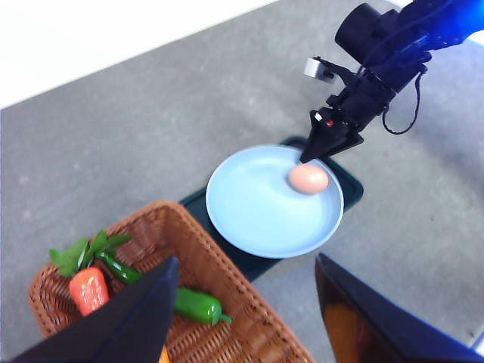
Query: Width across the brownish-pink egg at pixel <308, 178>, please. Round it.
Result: It's about 6 centimeters across.
